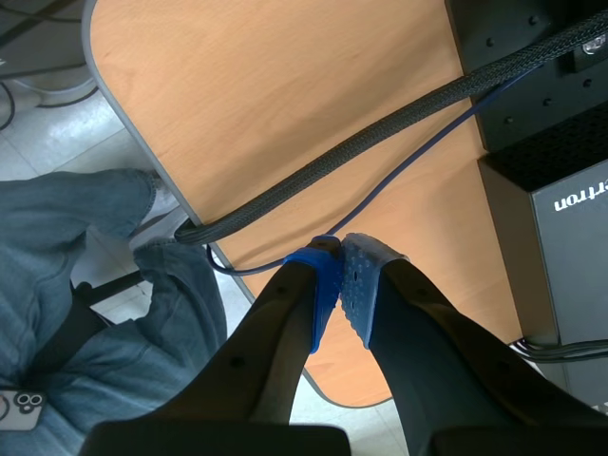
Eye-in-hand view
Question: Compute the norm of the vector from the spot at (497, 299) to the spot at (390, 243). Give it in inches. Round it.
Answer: ~5 in

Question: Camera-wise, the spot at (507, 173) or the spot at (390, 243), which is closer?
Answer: The spot at (507, 173)

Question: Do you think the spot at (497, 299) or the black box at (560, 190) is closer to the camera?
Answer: The black box at (560, 190)

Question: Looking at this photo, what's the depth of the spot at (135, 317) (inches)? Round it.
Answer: ~48 in

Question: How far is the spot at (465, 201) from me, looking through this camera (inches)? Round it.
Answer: ~13 in

